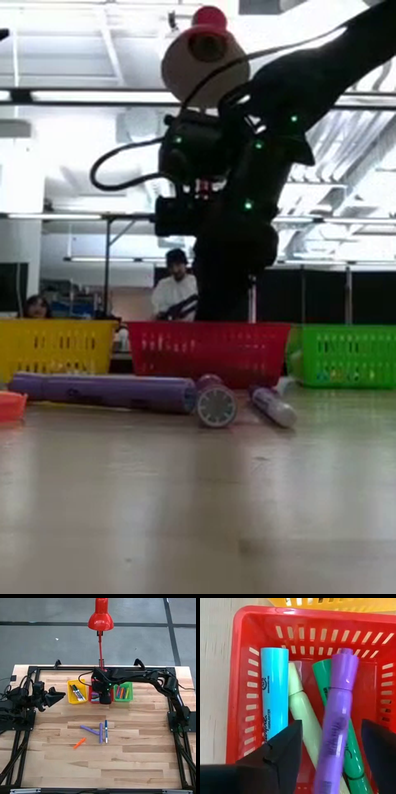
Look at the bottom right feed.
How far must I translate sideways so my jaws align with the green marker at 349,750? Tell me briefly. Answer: 0.014 m right, more or less.
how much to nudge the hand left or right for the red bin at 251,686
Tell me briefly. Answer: Around 0.051 m left.
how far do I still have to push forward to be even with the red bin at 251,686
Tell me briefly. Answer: I'd say 0.008 m.
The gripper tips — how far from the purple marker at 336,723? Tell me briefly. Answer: 0.009 m from the fingertips.
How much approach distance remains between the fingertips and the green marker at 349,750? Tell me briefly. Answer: It's 0.014 m.
